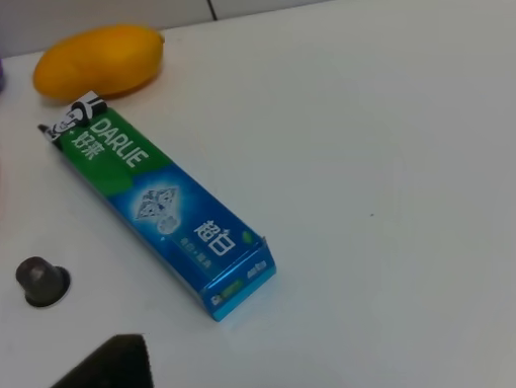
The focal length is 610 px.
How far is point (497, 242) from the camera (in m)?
0.44
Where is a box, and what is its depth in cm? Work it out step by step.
Pixel: (215, 253)
Opposite edges: (129, 225), (185, 173)
Apparent span = √((185 - 129)² + (225 - 173)²) = 76 px
True span ≈ 5.5 cm
Depth = focal length × true span / apparent span = 610 × 5.5 / 76 = 44.1 cm
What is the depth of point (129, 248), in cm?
48.0
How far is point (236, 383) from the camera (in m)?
0.40
